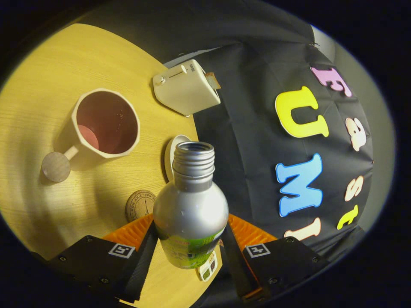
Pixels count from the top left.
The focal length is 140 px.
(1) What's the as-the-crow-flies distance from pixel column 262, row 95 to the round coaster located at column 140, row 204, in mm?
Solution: 776
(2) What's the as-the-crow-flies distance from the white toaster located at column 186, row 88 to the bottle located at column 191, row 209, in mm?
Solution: 397
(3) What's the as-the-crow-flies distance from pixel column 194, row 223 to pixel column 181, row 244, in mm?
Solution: 32
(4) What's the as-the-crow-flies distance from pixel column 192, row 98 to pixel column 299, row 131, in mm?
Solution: 572
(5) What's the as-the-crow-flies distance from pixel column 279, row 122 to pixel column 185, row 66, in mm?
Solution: 539
